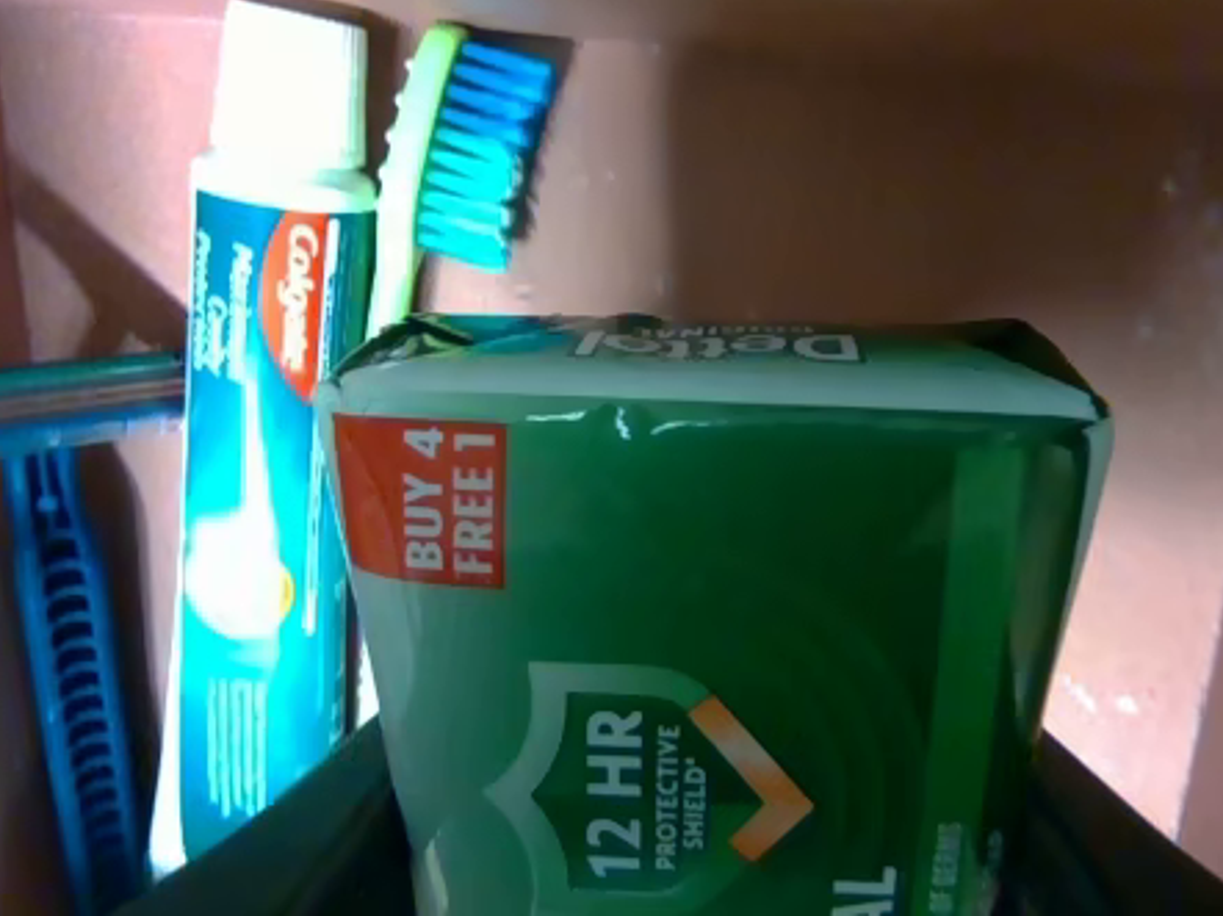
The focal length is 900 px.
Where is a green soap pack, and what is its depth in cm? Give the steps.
Location: (718, 643)
Edge pixels: (358, 615), (1066, 615)
Apparent span = 1066 - 358 = 708 px
Real span: about 4.9 cm
Depth = focal length * real span / apparent span = 900 * 4.9 / 708 = 6.2 cm
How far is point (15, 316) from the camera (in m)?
0.133
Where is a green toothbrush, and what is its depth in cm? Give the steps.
Location: (455, 145)
Edge pixels: (383, 166), (531, 204)
Apparent span = sqrt((531 - 383)^2 + (204 - 166)^2) = 153 px
Real span: about 2.0 cm
Depth = focal length * real span / apparent span = 900 * 2.0 / 153 = 11.8 cm
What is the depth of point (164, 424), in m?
0.129
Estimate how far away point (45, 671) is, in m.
0.135
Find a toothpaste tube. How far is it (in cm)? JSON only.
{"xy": [247, 474], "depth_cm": 12.0}
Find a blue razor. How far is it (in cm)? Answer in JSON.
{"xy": [70, 643], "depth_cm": 13.6}
